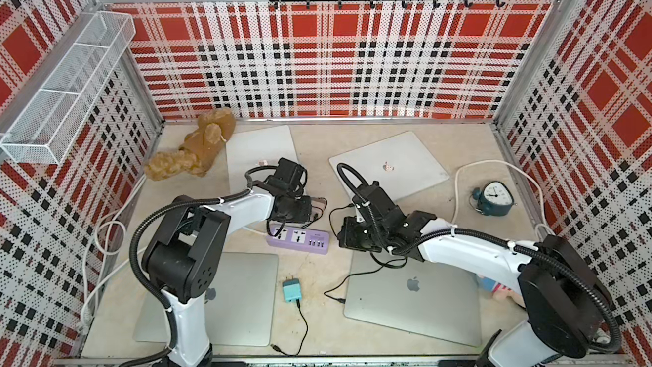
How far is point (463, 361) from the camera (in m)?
0.768
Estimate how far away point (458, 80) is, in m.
1.169
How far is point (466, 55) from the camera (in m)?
1.095
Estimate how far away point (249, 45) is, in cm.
106.1
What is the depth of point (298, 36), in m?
1.044
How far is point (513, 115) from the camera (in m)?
1.212
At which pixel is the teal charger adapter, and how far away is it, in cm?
(292, 290), 85.7 cm
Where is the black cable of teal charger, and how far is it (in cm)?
(274, 346), 79.4 cm
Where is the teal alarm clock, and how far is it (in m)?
(496, 198), 0.988 m
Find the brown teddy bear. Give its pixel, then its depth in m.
(196, 155), 1.032 m
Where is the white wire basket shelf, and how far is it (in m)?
(42, 131), 0.695 m
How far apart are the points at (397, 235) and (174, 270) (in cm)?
36.7
